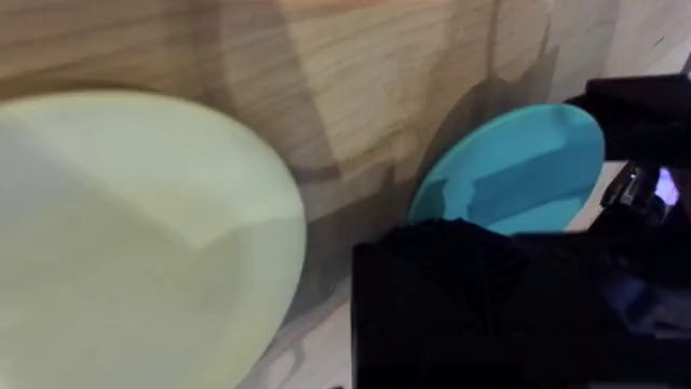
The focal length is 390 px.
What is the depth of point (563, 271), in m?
0.12
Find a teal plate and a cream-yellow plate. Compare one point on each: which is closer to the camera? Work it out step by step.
Teal plate: pixel (512, 179), depth ≈ 18.0 cm
Cream-yellow plate: pixel (152, 220), depth ≈ 9.6 cm
Depths: 9.6 < 18.0
Closer to the camera: cream-yellow plate
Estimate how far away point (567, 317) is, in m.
0.11
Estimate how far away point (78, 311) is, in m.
0.09
